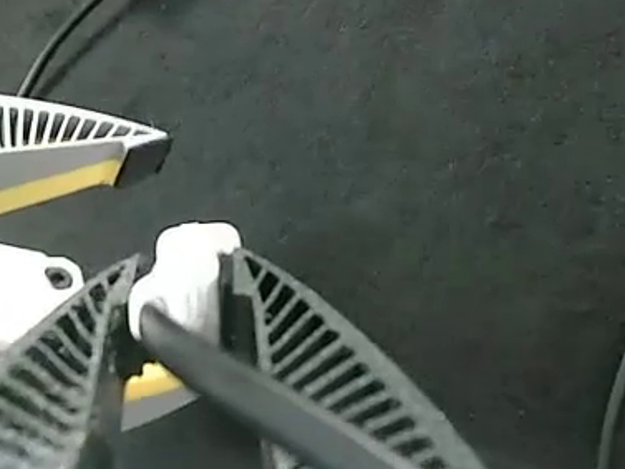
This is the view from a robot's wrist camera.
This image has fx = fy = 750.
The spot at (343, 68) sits 257 mm from the camera.
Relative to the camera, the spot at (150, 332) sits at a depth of 110 mm.
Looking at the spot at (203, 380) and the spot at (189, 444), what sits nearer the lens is the spot at (203, 380).
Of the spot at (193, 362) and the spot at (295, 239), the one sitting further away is the spot at (295, 239).
